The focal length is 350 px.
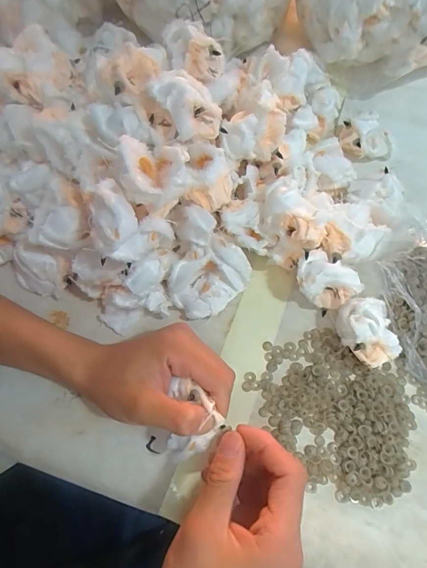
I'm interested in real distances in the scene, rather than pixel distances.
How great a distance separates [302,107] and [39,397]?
0.366 m

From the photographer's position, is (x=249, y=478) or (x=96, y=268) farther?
(x=96, y=268)

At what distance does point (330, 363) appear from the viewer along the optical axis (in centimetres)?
32.5

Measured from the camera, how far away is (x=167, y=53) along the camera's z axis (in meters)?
0.310

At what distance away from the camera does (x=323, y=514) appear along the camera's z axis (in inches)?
11.15

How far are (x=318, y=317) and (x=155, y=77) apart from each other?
10.09 inches

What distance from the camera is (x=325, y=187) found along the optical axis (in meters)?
0.381

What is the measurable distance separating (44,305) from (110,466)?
162 mm

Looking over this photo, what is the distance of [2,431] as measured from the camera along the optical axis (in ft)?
0.986

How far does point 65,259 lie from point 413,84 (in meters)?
0.474

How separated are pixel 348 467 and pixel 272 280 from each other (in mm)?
176

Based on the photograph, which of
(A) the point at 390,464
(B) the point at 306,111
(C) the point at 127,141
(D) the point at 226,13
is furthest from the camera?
(D) the point at 226,13

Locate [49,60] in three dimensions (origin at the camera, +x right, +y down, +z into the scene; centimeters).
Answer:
(-14.6, -19.9, 31.0)

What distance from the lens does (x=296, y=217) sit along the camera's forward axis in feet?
0.960

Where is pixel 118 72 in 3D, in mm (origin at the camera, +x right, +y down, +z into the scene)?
(-75, -169, 279)

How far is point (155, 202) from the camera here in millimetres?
266

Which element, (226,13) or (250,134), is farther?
(226,13)

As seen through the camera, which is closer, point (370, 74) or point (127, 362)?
point (127, 362)

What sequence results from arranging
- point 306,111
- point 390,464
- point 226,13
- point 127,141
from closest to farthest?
1. point 127,141
2. point 390,464
3. point 306,111
4. point 226,13

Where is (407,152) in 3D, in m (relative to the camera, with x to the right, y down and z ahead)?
(0.227, -0.155, 0.414)

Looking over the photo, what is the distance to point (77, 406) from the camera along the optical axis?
1.016ft

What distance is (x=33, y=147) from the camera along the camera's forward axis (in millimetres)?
315

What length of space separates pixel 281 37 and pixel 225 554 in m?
0.581
